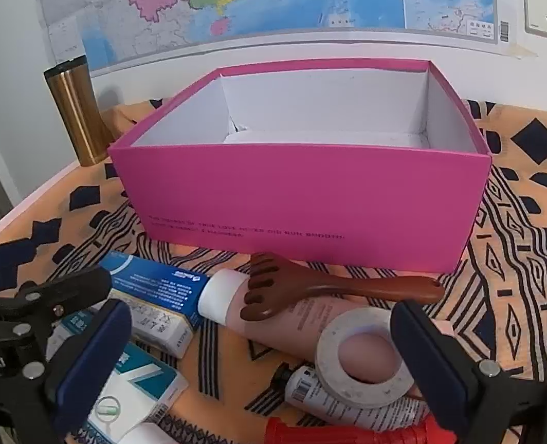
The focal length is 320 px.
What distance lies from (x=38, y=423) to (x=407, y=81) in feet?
1.409

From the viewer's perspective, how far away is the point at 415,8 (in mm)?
310

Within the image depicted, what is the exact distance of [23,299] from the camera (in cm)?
9.4

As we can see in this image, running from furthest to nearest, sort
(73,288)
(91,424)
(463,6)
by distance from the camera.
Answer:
1. (463,6)
2. (91,424)
3. (73,288)

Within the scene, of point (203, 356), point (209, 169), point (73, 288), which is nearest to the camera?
point (73, 288)

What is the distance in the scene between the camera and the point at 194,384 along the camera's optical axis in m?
0.180

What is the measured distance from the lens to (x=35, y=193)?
437mm

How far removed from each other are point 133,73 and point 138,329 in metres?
0.527

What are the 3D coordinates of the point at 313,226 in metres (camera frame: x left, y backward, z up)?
(-0.029, -0.227, -0.003)

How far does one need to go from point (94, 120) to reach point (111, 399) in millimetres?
479

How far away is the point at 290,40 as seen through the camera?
15.76 inches

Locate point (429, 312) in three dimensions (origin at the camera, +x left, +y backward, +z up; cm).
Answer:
(-11.0, -19.8, -6.4)

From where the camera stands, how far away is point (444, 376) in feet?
0.223

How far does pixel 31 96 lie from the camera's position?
68.7cm

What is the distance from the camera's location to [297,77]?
0.383 meters

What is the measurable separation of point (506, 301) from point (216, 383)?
0.215m

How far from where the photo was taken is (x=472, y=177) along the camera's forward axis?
16.3 cm

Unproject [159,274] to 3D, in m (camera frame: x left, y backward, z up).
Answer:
(0.086, -0.226, -0.040)

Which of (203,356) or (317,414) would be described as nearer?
(317,414)

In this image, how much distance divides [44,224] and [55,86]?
0.236m

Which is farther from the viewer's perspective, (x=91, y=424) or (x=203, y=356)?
(x=203, y=356)

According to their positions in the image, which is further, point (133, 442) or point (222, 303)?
point (222, 303)

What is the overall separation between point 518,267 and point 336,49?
0.352m
